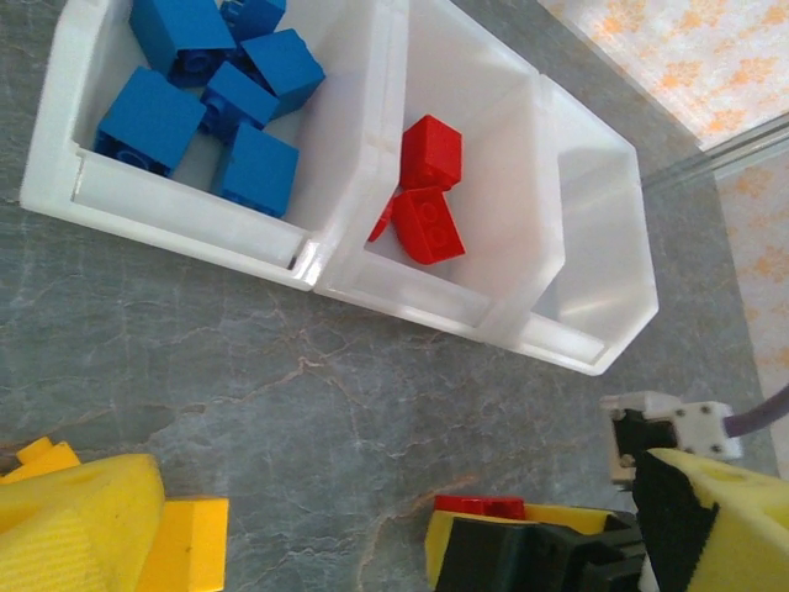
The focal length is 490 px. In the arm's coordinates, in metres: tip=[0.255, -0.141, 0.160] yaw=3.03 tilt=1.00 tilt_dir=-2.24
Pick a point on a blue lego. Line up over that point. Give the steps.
Blue lego: at (146, 132)
Spot straight below the gripper: (178, 474)
Gap right in the picture ≈ -0.040 m
Gap up in the picture ≈ 0.135 m
Picture right, in the arm's axes = (cos(yaw), sin(yaw)) = (cos(3.03), sin(3.03)) = (-0.994, 0.111)
Picture up, in the arm's axes = (-sin(yaw), cos(yaw)) = (-0.111, -0.994)
Move = gap right × picture right + gap up × picture up = -0.040 × (-0.994, 0.111) + 0.135 × (-0.111, -0.994) = (0.025, -0.139) m
New position = tip + move = (0.255, -0.141) + (0.025, -0.139) = (0.280, -0.280) m
Distance to move = √(0.025² + (-0.139)²) = 0.141 m
Lined up already (within 0.02 m)? 0.141 ≥ 0.02, so no
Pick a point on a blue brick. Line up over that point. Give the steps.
Blue brick: at (255, 172)
Spot straight below the gripper: (178, 474)
Gap right in the picture ≈ 0.007 m
Gap up in the picture ≈ 0.134 m
Picture right, in the arm's axes = (cos(yaw), sin(yaw)) = (cos(3.03), sin(3.03)) = (-0.994, 0.111)
Picture up, in the arm's axes = (-sin(yaw), cos(yaw)) = (-0.111, -0.994)
Move = gap right × picture right + gap up × picture up = 0.007 × (-0.994, 0.111) + 0.134 × (-0.111, -0.994) = (-0.022, -0.132) m
New position = tip + move = (0.255, -0.141) + (-0.022, -0.132) = (0.233, -0.273) m
Distance to move = √((-0.022)² + (-0.132)²) = 0.134 m
Lined up already (within 0.02 m)? 0.134 ≥ 0.02, so no
